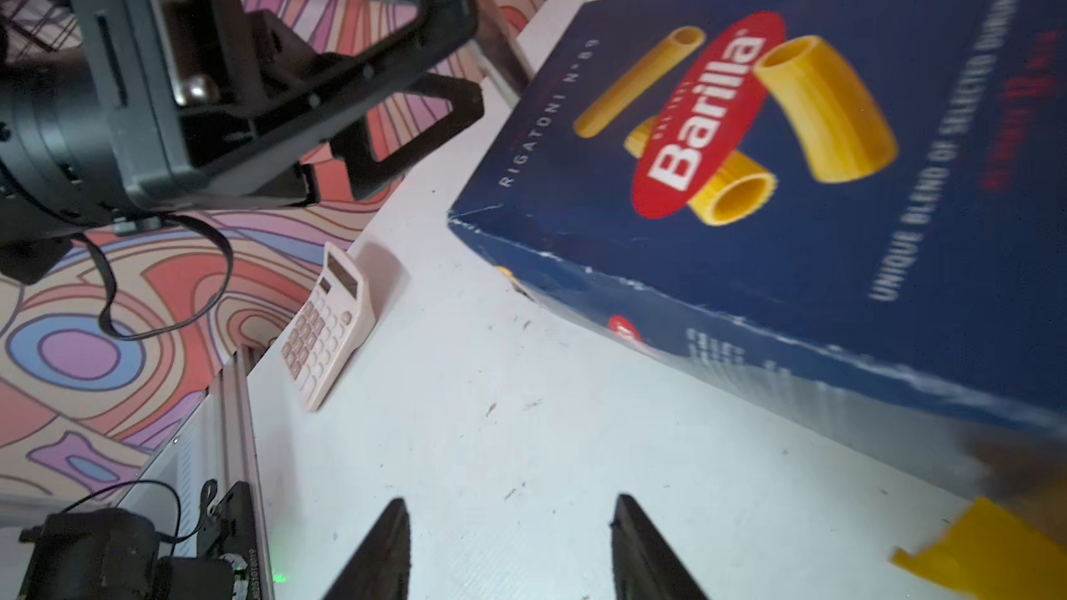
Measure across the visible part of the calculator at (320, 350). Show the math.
Actual size ~ 14.0 cm
Edges: (300, 399), (357, 266)
Apparent size = sqrt((357 - 300)**2 + (399 - 266)**2) = 145 px
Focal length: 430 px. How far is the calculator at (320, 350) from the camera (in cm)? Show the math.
Depth = focal length * actual size / apparent size = 430 * 14.0 / 145 = 41.5 cm
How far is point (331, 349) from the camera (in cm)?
42.7
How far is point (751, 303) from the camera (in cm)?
11.1
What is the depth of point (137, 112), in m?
0.097
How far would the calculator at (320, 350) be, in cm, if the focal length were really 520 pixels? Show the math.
Depth = focal length * actual size / apparent size = 520 * 14.0 / 145 = 50.2 cm
